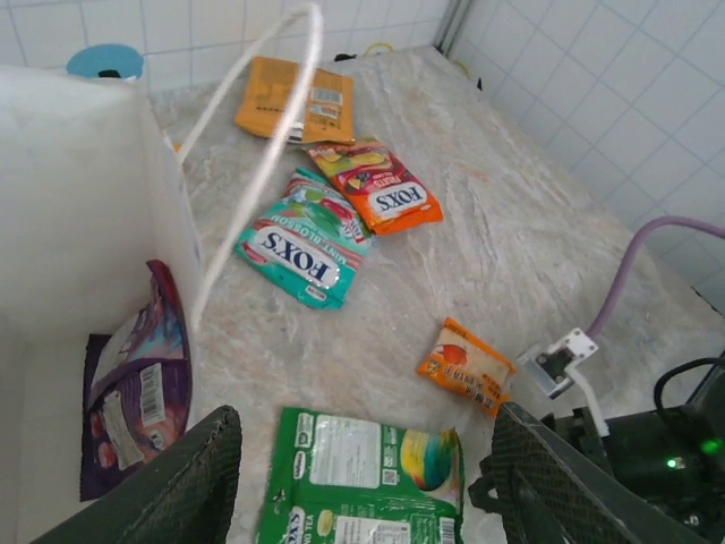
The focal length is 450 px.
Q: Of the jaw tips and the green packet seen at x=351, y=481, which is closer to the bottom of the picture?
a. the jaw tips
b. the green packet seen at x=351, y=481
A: b
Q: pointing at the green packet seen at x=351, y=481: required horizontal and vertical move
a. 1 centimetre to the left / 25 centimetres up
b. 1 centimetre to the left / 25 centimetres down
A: b
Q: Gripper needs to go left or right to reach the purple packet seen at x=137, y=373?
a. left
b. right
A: a
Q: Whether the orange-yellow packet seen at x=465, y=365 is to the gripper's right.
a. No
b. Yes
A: b
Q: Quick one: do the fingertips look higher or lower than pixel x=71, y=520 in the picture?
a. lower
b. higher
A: b
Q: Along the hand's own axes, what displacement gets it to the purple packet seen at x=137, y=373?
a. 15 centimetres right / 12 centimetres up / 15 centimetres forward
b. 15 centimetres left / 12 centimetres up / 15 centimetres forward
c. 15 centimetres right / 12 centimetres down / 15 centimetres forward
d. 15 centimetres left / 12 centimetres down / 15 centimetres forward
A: d
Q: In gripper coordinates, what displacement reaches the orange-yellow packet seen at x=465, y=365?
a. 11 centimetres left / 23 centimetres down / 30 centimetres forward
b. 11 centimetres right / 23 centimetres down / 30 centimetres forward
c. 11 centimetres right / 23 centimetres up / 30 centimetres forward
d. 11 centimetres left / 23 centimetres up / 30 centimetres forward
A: b
